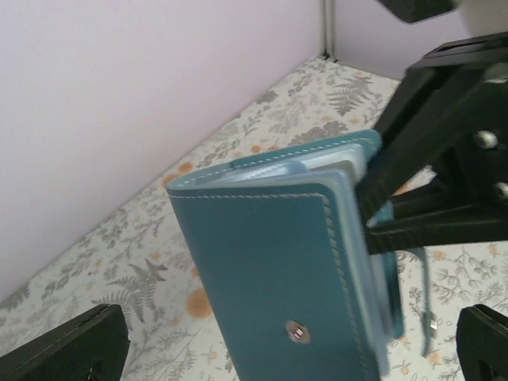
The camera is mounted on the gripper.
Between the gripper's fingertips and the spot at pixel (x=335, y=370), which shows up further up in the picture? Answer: the gripper's fingertips
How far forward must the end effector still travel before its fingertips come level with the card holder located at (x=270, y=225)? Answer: 25mm
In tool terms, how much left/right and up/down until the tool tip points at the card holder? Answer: 7mm left, then 16mm up
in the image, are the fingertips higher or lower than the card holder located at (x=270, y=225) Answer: lower
